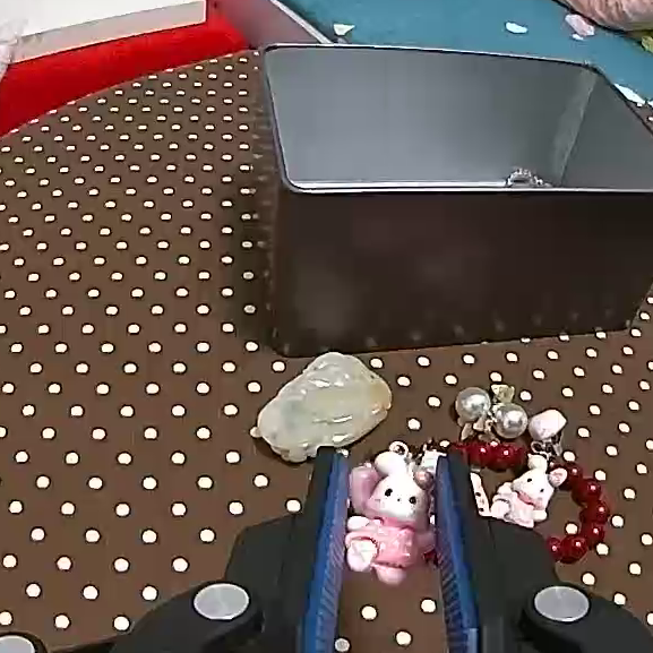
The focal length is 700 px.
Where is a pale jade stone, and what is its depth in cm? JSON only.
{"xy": [324, 422], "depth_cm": 20.4}
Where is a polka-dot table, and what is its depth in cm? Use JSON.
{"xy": [26, 426], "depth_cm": 19.2}
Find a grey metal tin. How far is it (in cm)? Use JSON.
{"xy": [455, 199], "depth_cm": 19.7}
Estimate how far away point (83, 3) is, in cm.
112.5
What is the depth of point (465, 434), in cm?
21.6
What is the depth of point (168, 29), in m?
1.16
